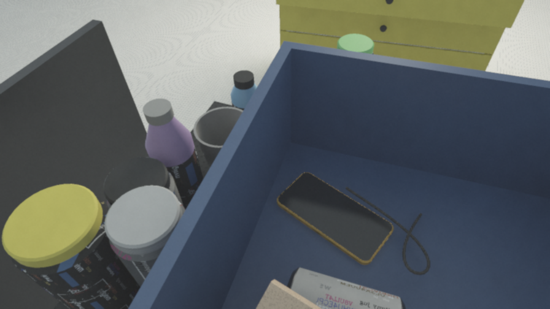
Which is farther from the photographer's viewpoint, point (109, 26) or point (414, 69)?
point (109, 26)

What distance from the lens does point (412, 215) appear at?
48.0 centimetres

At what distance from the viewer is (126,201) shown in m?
0.327

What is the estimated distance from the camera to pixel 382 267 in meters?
0.433

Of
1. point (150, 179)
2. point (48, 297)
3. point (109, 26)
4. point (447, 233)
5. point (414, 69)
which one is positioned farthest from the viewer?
point (109, 26)

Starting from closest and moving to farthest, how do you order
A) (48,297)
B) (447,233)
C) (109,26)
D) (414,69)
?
1. (414,69)
2. (447,233)
3. (48,297)
4. (109,26)

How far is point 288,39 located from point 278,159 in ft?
4.105

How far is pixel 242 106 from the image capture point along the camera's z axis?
0.543 metres

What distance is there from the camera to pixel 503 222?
1.541ft

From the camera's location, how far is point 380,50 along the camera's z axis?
1.573m

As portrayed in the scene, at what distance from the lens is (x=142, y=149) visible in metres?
0.834

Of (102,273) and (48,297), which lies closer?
(102,273)

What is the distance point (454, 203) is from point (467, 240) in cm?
5.6

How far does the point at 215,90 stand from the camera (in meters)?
1.835

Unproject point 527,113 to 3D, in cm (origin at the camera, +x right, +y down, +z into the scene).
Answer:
(28.5, -4.6, 41.5)

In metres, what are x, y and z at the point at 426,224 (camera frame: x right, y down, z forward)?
(0.194, 0.089, 0.471)

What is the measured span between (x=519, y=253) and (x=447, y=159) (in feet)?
0.458

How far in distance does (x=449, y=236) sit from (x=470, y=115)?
0.497ft

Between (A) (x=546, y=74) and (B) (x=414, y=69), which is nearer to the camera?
(B) (x=414, y=69)

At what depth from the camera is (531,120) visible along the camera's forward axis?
0.419m

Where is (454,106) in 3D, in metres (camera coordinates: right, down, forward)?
(0.214, -0.057, 0.438)

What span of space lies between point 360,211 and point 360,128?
0.379 feet
